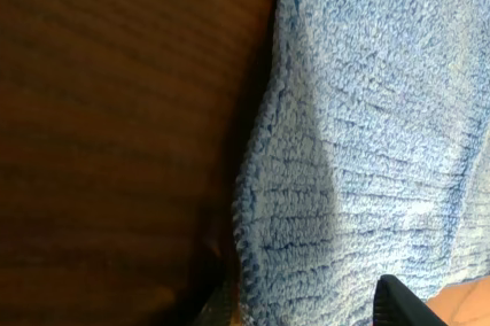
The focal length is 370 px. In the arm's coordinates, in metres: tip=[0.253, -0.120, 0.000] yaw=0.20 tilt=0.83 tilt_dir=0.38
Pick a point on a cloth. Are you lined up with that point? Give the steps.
Cloth: at (421, 38)
Where the gripper would land if lowered vertically: (278, 283)
Error right in the picture ~ 0.081 m
Error up in the picture ~ 0.062 m
Picture right, in the arm's axes = (cos(yaw), sin(yaw)) = (cos(0.20), sin(0.20)) = (0.980, 0.199)
Picture up, in the arm's axes = (-sin(yaw), cos(yaw)) = (-0.199, 0.980)
Move = error right * picture right + error up * picture up = 0.081 * (0.980, 0.199) + 0.062 * (-0.199, 0.980) = (0.067, 0.077) m
Goal = tip + move = (0.253, -0.120) + (0.067, 0.077) = (0.320, -0.043) m
Length of the move = sqrt(0.067**2 + 0.077**2) = 0.102 m
Lined up (within 0.02 m)? 0.102 >= 0.02, so no
